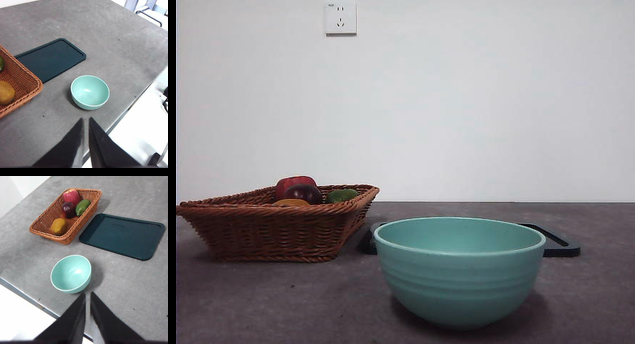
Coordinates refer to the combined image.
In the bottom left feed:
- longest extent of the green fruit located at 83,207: 7.5 cm.
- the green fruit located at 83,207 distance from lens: 61.6 cm.
